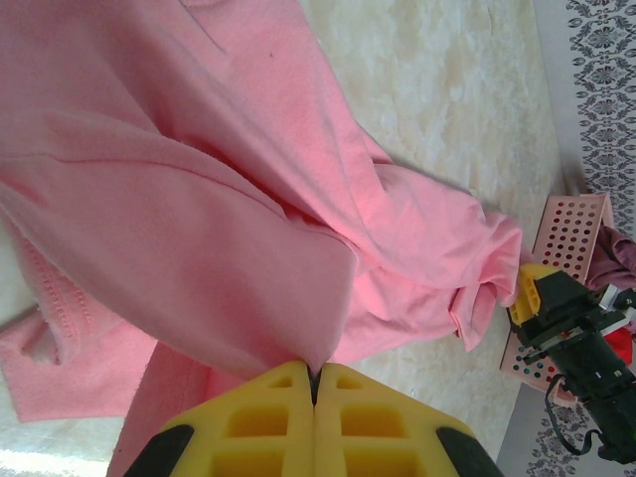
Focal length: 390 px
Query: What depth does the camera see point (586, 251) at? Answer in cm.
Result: Somewhere near 59.5 cm.
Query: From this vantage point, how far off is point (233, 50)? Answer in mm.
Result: It's 187 mm away.
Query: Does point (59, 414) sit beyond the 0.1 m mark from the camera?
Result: yes
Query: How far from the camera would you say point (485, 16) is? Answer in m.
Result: Around 0.396 m.
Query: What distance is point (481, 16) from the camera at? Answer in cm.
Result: The depth is 38.9 cm.
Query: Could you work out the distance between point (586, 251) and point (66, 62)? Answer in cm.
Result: ~68.9 cm
